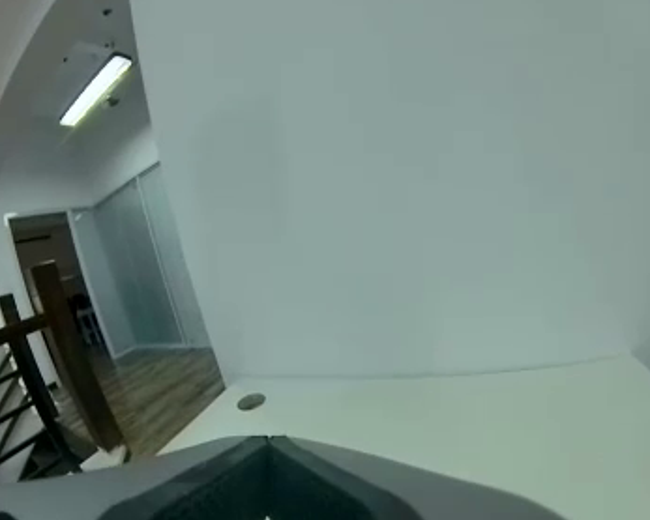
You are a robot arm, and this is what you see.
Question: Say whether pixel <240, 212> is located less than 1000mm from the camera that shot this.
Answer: yes

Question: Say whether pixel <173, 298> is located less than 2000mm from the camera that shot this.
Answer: no

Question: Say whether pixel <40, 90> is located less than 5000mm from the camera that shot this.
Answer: yes

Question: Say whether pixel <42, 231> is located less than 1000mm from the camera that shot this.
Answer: no

